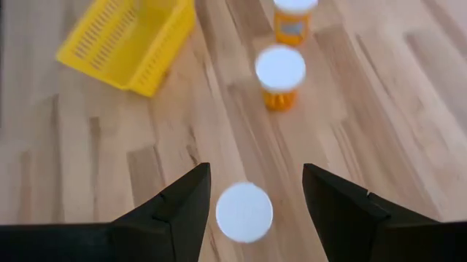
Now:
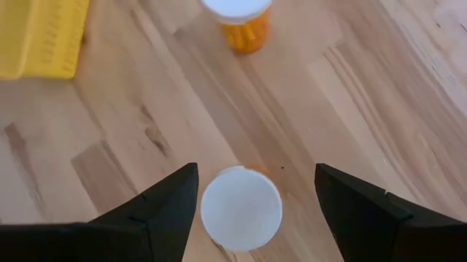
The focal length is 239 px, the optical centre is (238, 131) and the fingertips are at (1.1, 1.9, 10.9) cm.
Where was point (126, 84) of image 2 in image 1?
[184, 111]
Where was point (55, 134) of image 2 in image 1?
[123, 132]
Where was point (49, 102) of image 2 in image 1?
[128, 109]
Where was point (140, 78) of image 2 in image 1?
[195, 110]
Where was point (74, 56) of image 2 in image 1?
[156, 84]
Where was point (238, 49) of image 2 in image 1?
[270, 107]
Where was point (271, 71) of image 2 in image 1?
[289, 128]
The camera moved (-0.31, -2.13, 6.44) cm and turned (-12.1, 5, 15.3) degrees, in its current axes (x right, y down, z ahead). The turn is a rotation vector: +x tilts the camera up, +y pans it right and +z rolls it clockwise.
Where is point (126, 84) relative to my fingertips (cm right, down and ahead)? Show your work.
Same point in image 1: (184, 111)
Lens distortion: small
Without the rotation = (184, 111) rotated by (12.1, -5, -15.3) degrees = (149, 77)
Parallax in x = 149 - 126 = 23 px
Pixels from centre = 149 - 238 = -89 px
Depth = (focal length · move right - pixels from centre · move ahead) / parallax = (239 · (-0.31) - (-89) · 6.44) / 23 = (-74.09 - (-573.16)) / 23 = 499.07 / 23 = 21.7 cm
Right of the camera ≈ -10.3 cm
Down from the camera ≈ -4.4 cm
Offset = (right, down, depth) - fingertips = (-10.3, -4.4, 21.7) - (1.1, 1.9, 10.9) = (-11.4, -6.3, 10.8) cm
If I closed now, would that point be between the fingertips? no
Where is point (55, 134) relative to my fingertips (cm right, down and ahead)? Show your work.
Same point in image 1: (123, 132)
Lens distortion: small
Without the rotation = (123, 132) rotated by (12.1, -5, -15.3) degrees = (93, 116)
Parallax in x = 93 - 55 = 38 px
Pixels from centre = 93 - 238 = -145 px
Depth = (focal length · move right - pixels from centre · move ahead) / parallax = (239 · (-0.31) - (-145) · 6.44) / 38 = (-74.09 - (-933.8)) / 38 = 859.71 / 38 = 22.6 cm
Right of the camera ≈ -17.5 cm
Down from the camera ≈ 0.2 cm
Offset = (right, down, depth) - fingertips = (-17.5, 0.2, 22.6) - (1.1, 1.9, 10.9) = (-18.6, -1.7, 11.7) cm
If I closed now, would that point be between the fingertips? no
